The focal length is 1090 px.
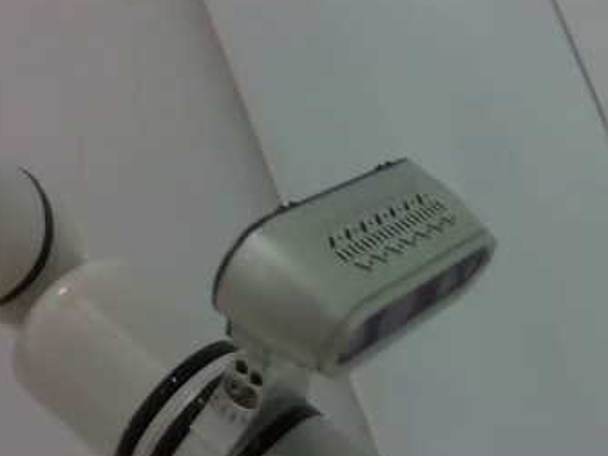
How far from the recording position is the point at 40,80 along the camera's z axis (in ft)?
3.315

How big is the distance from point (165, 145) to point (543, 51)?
16.78 inches

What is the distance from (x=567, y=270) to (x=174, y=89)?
46.5 cm

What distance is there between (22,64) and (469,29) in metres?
0.425

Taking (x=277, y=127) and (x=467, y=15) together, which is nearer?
(x=467, y=15)

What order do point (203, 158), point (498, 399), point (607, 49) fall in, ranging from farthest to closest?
point (203, 158), point (498, 399), point (607, 49)

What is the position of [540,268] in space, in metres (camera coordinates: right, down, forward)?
(0.170, 0.029, 0.778)

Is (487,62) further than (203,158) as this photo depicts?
No

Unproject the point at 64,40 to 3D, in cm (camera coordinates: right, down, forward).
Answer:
(-21.4, -16.8, 103.4)

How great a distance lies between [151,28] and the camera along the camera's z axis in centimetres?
107.7

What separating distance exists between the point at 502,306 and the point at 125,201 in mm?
367

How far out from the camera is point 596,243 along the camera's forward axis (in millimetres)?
726

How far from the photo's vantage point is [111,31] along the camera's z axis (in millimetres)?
1058

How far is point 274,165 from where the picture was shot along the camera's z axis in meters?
1.065

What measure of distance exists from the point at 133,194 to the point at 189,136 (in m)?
0.085

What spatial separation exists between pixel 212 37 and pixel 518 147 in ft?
1.403

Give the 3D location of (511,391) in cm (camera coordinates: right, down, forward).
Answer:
(16.1, 12.7, 83.7)

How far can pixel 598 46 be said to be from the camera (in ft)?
2.255

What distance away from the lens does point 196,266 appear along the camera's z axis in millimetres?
1013

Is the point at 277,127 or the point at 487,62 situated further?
the point at 277,127

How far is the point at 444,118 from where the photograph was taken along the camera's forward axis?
83.5 centimetres

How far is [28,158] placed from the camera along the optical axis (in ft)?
3.229

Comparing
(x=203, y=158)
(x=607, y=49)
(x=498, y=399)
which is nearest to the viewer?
(x=607, y=49)
